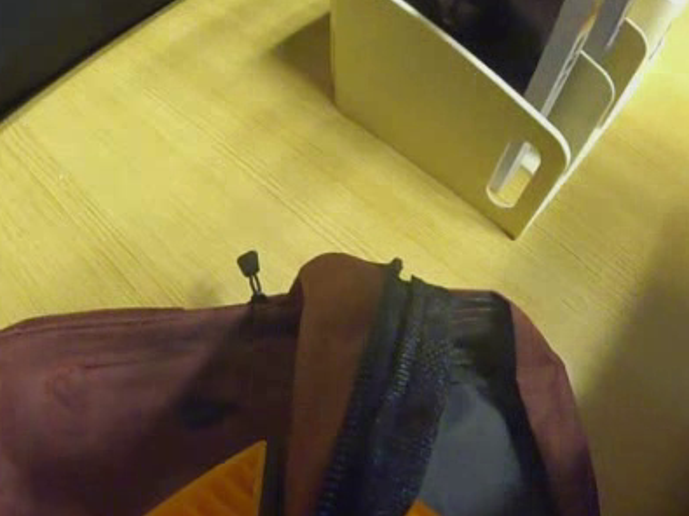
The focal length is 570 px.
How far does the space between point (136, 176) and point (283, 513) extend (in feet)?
1.330

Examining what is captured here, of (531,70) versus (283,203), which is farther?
(283,203)

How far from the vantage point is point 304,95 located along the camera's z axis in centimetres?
50.2

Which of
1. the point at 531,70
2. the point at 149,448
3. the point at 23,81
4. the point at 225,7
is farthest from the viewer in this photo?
the point at 225,7

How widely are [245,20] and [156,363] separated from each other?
43.0 cm

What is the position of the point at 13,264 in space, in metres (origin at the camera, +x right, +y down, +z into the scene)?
(-0.274, 0.008, 0.406)

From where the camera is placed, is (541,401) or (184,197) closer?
(541,401)

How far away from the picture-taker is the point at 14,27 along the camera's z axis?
36.0 centimetres

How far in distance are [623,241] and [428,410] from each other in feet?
1.377

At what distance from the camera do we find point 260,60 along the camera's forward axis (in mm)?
516

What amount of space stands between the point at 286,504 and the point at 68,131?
18.57 inches

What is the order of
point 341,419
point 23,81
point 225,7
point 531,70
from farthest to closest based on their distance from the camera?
point 225,7, point 23,81, point 531,70, point 341,419

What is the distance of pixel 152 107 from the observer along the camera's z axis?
48.2cm

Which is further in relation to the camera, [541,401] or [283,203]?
[283,203]

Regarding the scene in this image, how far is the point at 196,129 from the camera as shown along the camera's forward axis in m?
0.475

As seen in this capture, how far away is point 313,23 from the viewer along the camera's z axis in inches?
21.37

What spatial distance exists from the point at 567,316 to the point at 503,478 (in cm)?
16.2

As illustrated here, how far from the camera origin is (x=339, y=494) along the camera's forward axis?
4.23 inches

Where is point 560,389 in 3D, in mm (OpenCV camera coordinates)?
(155, 106, 366)

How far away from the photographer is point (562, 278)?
0.448 metres

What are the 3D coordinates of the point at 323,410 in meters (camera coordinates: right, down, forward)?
(-0.004, 0.042, 0.130)

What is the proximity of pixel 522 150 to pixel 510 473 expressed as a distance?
252 millimetres

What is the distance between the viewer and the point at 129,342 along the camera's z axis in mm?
300
